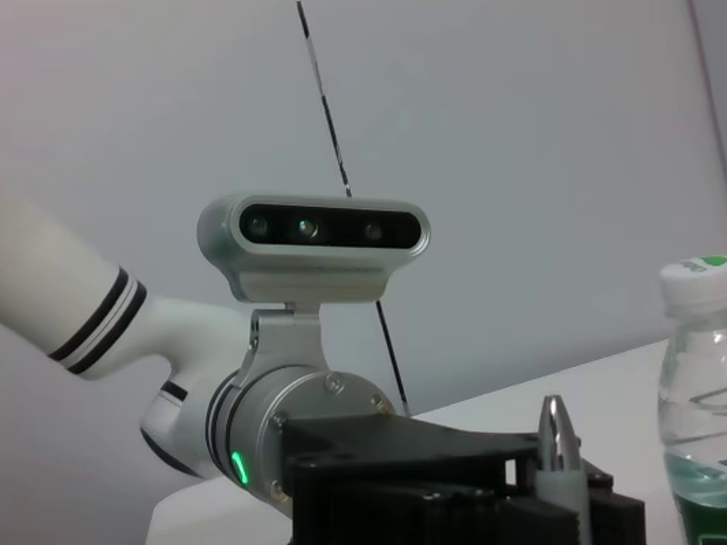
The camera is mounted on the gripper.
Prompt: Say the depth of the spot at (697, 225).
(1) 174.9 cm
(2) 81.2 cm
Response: (2) 81.2 cm

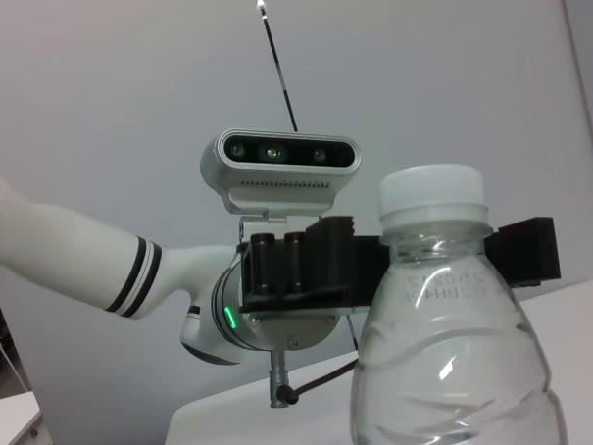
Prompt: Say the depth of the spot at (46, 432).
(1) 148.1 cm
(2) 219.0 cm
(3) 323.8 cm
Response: (1) 148.1 cm

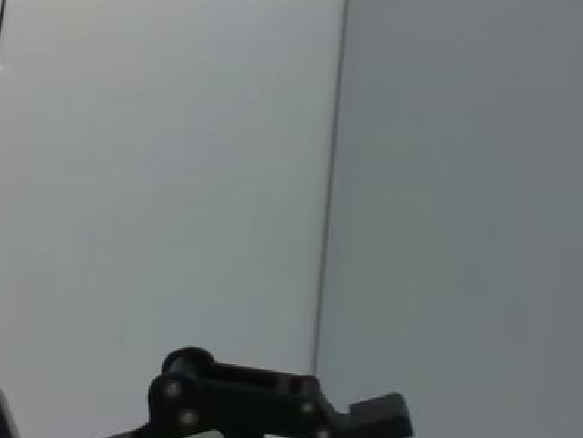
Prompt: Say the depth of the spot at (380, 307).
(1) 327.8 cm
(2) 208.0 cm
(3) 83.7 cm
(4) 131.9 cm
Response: (3) 83.7 cm

